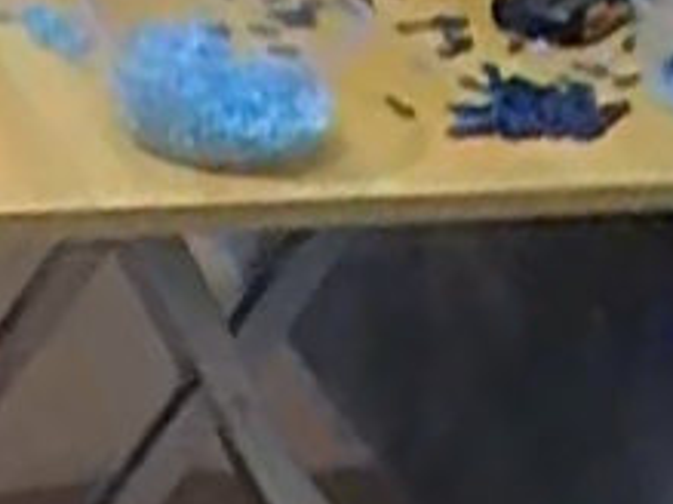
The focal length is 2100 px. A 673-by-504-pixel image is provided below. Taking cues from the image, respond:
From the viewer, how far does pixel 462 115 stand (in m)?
1.02

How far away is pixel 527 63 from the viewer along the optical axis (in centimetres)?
112.6

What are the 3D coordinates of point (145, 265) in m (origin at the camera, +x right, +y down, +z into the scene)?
(-0.110, 0.008, 1.217)

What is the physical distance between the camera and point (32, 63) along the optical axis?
112.8 centimetres

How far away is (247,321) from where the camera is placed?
3.946 ft

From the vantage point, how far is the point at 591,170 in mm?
1018

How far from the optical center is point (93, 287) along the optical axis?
1.25 m

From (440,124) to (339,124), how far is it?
67 mm

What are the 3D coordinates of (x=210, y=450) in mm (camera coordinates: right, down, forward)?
(-74, 116, 1239)

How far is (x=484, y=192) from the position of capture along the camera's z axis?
995 millimetres

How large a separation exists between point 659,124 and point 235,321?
27.9 centimetres

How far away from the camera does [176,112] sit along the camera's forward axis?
946 millimetres

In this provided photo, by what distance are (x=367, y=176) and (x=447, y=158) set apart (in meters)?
0.06

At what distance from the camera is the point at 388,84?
1043 mm

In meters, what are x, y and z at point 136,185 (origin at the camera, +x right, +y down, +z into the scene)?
(-0.093, -0.031, 0.981)
